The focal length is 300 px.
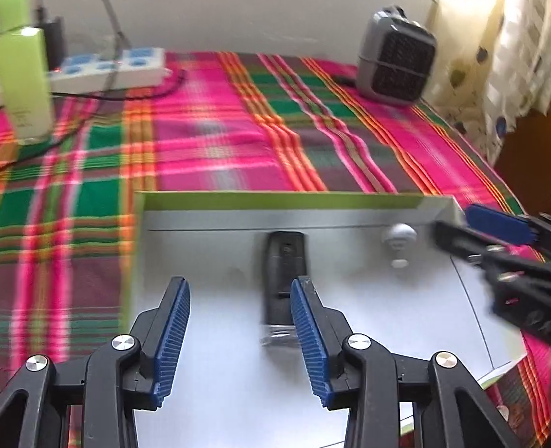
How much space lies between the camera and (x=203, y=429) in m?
0.118

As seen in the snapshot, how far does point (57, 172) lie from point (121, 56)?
7.85 inches

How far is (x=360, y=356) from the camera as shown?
0.244 ft

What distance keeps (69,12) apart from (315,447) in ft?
2.015

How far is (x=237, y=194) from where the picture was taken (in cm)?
17.6

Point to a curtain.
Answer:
(522, 23)

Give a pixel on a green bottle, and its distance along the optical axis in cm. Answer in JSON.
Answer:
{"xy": [21, 72], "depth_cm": 15.8}

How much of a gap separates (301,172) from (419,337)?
16.2 cm

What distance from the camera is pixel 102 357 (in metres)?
0.065

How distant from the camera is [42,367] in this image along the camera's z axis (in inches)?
2.19

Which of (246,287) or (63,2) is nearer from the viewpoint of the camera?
(246,287)

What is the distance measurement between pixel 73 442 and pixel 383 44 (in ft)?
1.590

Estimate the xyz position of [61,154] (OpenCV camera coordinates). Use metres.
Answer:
(-0.185, -0.059, 0.208)

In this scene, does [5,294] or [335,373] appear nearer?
[335,373]

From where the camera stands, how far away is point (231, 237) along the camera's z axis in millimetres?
192

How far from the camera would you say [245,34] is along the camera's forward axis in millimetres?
470

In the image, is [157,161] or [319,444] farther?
[157,161]

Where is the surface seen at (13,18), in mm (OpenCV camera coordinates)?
(-201, -163, 124)

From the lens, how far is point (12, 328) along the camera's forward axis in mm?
117
